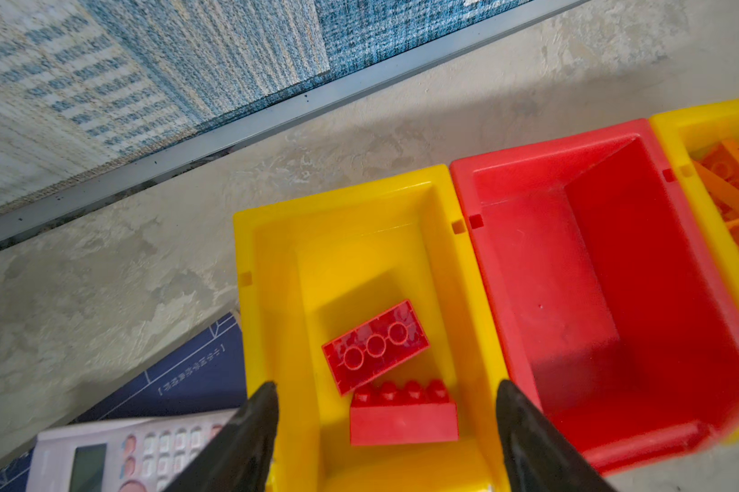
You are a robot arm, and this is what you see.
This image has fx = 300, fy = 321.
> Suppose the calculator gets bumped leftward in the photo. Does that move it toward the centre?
no
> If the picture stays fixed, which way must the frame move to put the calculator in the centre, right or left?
left
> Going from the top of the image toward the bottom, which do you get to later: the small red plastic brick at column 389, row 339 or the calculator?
the calculator
